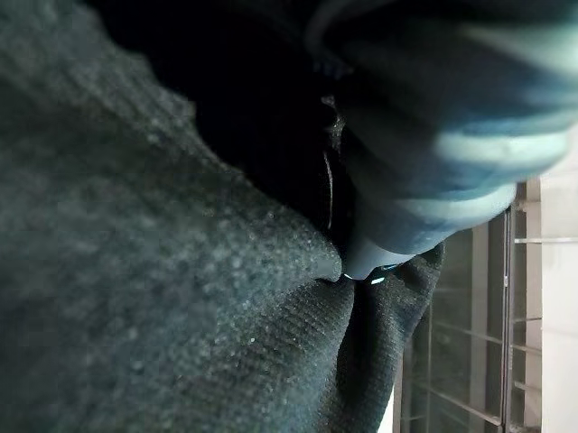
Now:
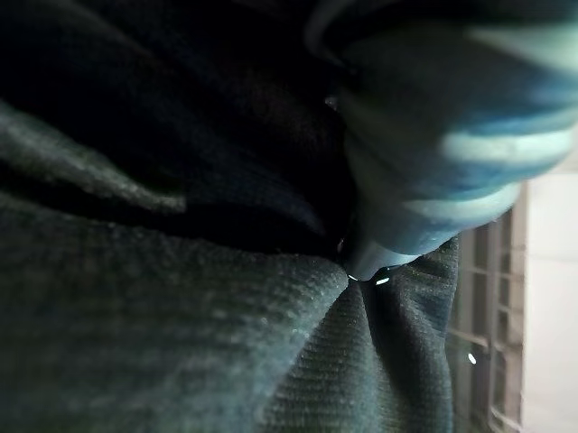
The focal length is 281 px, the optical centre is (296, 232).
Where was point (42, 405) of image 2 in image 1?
on the gripper
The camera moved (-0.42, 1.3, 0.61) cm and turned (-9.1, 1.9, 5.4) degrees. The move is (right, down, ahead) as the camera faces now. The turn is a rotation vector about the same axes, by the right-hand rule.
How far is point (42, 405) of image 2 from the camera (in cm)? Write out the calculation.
Match in image 1: it moves with the camera, so can't triangulate
Estimated depth ≈ 4.1 cm
